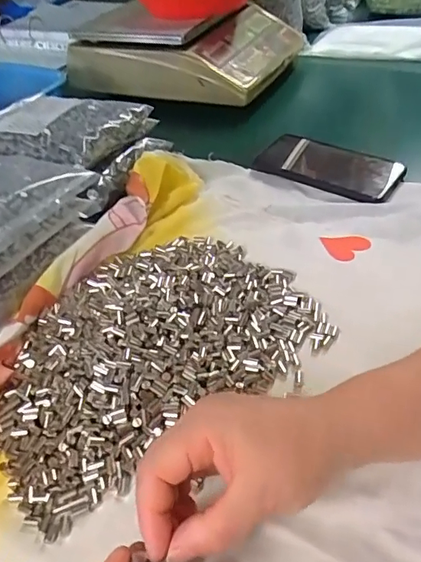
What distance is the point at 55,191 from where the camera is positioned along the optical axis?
1.393 ft

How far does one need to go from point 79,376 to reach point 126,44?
0.548 metres

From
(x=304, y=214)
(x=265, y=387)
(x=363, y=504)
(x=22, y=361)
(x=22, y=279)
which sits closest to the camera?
(x=363, y=504)

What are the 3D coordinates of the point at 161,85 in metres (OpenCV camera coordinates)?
(-0.074, -0.296, 0.729)

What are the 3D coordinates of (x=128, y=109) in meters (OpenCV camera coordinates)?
(-0.089, -0.187, 0.526)

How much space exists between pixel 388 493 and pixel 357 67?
0.740 meters

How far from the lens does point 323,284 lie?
16.50 inches

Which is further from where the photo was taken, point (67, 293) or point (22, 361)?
point (67, 293)

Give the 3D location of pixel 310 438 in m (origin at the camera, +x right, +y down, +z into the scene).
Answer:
(0.050, 0.079, 0.239)

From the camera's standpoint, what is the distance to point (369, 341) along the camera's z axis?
0.369m

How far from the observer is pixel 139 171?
1.659ft

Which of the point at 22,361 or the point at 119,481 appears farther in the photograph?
the point at 22,361

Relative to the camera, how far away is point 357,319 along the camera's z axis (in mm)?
388

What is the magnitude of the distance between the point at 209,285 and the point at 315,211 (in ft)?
0.506

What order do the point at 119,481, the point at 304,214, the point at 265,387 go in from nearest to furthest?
1. the point at 119,481
2. the point at 265,387
3. the point at 304,214

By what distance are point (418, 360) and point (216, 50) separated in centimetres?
60.6

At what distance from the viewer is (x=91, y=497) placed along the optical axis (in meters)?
0.304

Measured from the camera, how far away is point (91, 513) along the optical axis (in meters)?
0.299

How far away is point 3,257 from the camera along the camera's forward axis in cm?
40.3

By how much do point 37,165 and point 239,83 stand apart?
14.30 inches

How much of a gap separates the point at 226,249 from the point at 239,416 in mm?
252

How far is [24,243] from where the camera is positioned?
0.419 meters

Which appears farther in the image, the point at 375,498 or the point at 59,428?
the point at 59,428
